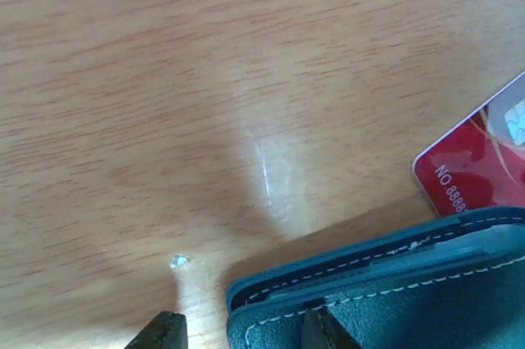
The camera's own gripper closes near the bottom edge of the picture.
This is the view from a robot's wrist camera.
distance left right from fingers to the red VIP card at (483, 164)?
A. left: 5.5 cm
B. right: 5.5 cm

B

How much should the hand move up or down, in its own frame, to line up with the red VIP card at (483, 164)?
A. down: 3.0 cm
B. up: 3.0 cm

B

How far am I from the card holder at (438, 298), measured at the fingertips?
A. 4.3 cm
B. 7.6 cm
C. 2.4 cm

A

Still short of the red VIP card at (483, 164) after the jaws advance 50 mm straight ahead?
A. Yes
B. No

B

